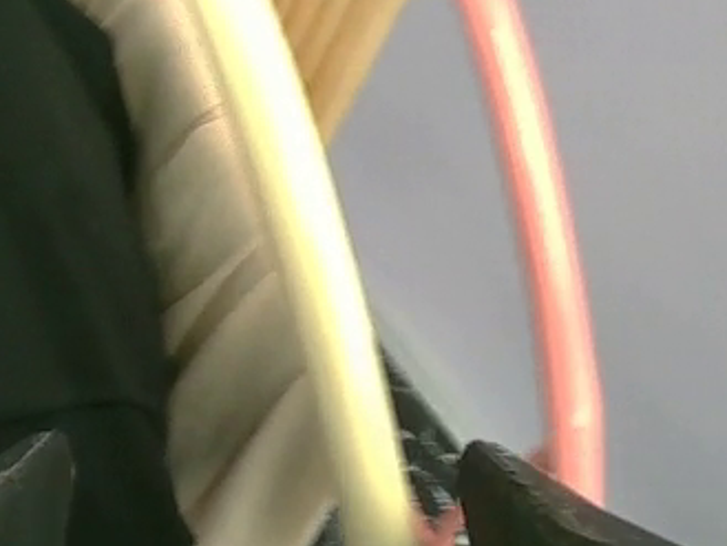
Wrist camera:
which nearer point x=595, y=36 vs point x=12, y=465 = Point x=12, y=465
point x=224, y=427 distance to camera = 25 centimeters
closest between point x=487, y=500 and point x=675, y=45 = Point x=487, y=500
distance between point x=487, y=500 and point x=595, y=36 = 50 centimeters
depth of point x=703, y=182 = 57 centimeters
